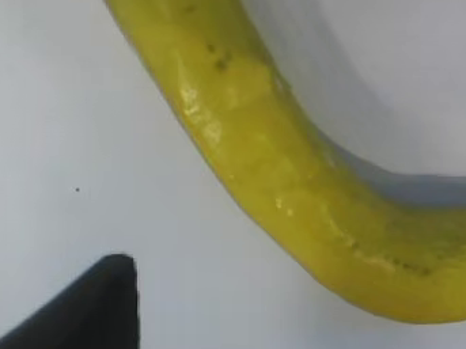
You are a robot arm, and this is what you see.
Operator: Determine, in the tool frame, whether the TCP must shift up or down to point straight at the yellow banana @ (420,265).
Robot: down
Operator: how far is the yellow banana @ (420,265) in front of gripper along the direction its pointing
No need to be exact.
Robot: 79 millimetres
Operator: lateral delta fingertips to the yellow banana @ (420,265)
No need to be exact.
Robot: right: 32 millimetres
